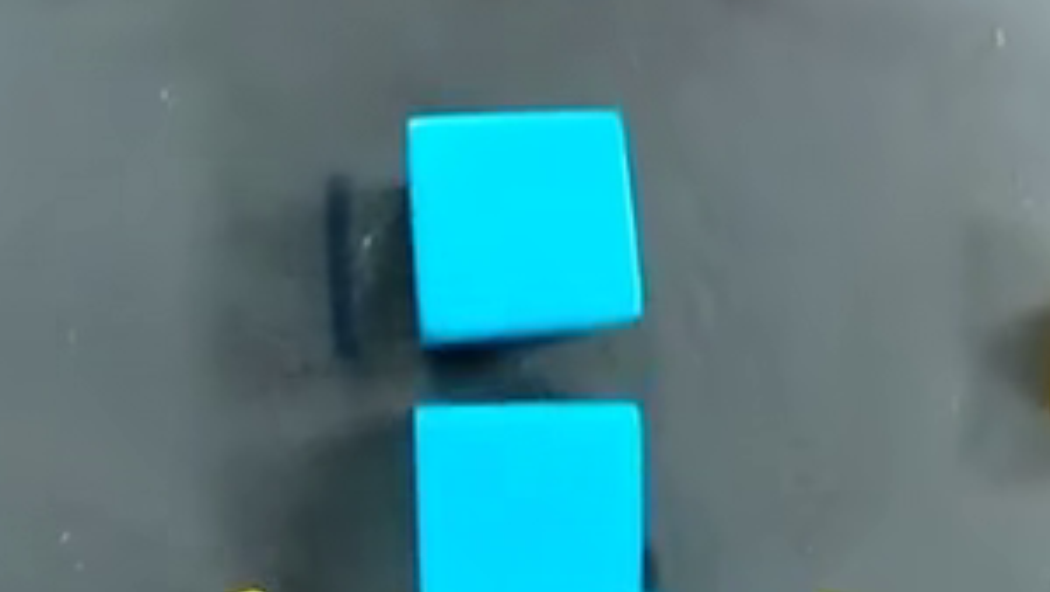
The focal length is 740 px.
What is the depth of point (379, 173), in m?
0.124
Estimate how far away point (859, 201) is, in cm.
13.9
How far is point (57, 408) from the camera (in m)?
0.112
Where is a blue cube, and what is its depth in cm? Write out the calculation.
Pixel: (523, 208)
Endpoints: (409, 234), (632, 212)
Size in pixels = sqrt((632 - 409)**2 + (234 - 212)**2) = 224 px
True size ~ 3.0 cm
Distance from the camera = focal length * true size / size in pixels = 740 * 3.0 / 224 = 9.9 cm
